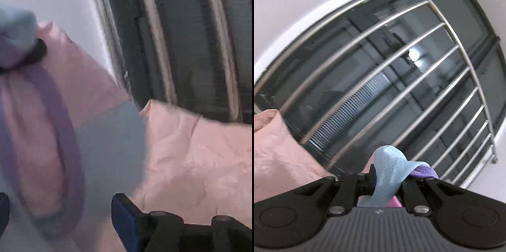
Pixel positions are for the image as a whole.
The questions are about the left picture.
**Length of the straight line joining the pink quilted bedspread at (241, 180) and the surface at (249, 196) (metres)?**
approx 0.037 m

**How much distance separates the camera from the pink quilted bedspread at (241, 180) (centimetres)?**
35.4 cm.

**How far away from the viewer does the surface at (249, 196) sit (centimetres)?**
It's 31.9 cm away.

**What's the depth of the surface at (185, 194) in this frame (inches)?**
Its depth is about 14.0 in.

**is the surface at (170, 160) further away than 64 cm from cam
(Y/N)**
N

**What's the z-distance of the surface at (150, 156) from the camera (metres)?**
0.466 m, roughly.

